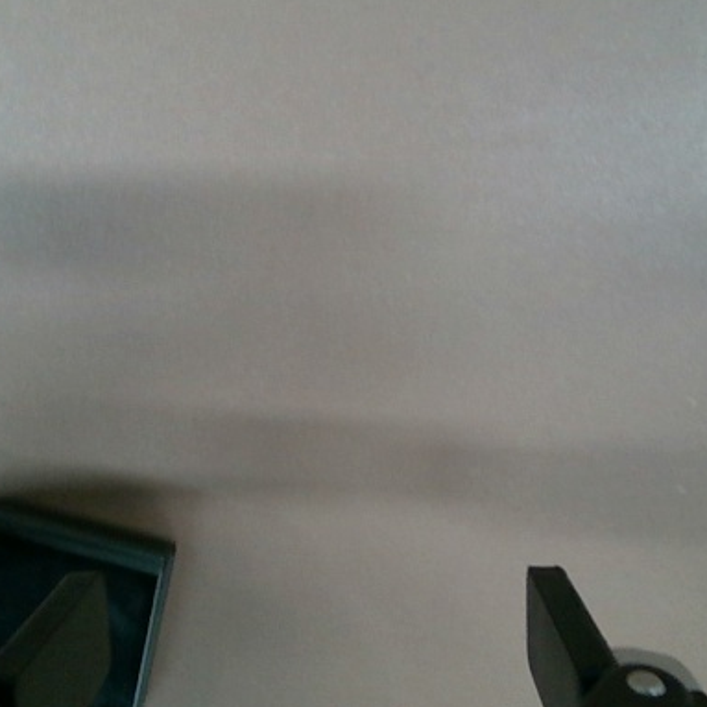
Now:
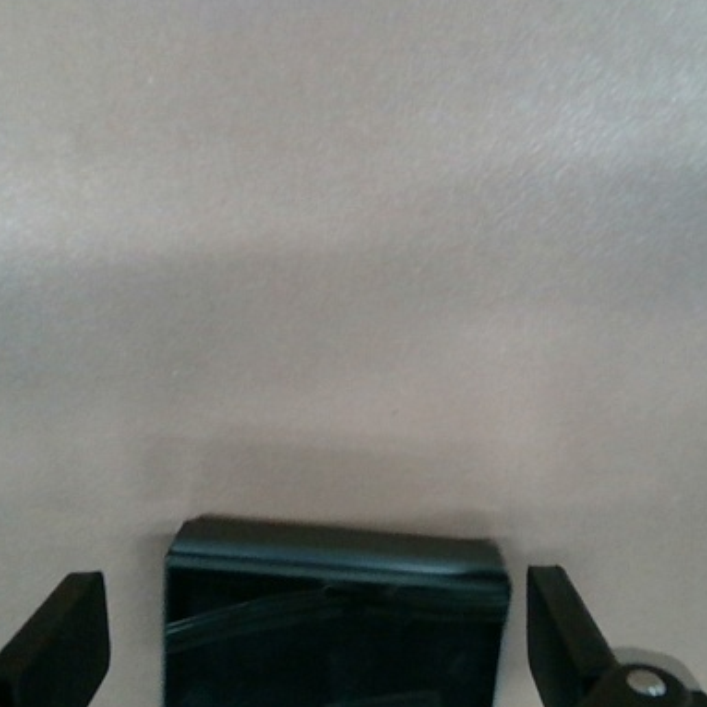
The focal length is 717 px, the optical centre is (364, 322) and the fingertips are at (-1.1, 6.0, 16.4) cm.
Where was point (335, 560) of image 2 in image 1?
[69, 534]
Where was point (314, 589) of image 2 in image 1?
[55, 551]
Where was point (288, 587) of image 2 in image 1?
[41, 547]
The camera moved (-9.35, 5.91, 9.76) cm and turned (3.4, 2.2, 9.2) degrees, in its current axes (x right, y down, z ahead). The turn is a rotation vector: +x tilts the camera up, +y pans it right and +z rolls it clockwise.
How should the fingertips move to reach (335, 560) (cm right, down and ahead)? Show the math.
In image 1: (69, 534)
Lens distortion: small
Corrected for the turn = (69, 534) rotated by (-3.4, -2.2, -9.2) degrees = (72, 634)
Parallax in x = 72 - 335 = -263 px
Pixels from centre = 72 - 364 = -292 px
Depth = (focal length * move right - pixels from centre * move ahead) / parallax = (717 * (-9.35) - (-292) * 9.76) / (-263) = (-6703.95 - (-2849.92)) / (-263) = -3854.03 / (-263) = 14.7 cm
Right of the camera = (x - centre x) * depth / focal length = (335 - 364) * 14.7 / 717 = -0.6 cm
Down from the camera = (y - centre y) * depth / focal length = (560 - 322) * 14.7 / 717 = 4.9 cm
From the fingertips = (right, down, depth) - fingertips = (-0.6, 4.9, 14.7) - (-1.1, 6.0, 16.4) = (0.5, -1.1, -1.7) cm
Between the fingers? maybe
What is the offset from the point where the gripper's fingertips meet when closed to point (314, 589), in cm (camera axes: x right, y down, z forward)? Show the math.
In image 1: (55, 551)
Lens distortion: small
Corrected for the turn = (55, 551) rotated by (-3.4, -2.2, -9.2) degrees = (60, 654)
Parallax in x = 60 - 314 = -254 px
Pixels from centre = 60 - 364 = -304 px
Depth = (focal length * move right - pixels from centre * move ahead) / parallax = (717 * (-9.35) - (-304) * 9.76) / (-254) = (-6703.95 - (-2967.04)) / (-254) = -3736.91 / (-254) = 14.7 cm
Right of the camera = (x - centre x) * depth / focal length = (314 - 364) * 14.7 / 717 = -1.0 cm
Down from the camera = (y - centre y) * depth / focal length = (589 - 322) * 14.7 / 717 = 5.5 cm
From the fingertips = (right, down, depth) - fingertips = (-1.0, 5.5, 14.7) - (-1.1, 6.0, 16.4) = (0.1, -0.5, -1.7) cm
Between the fingers? yes
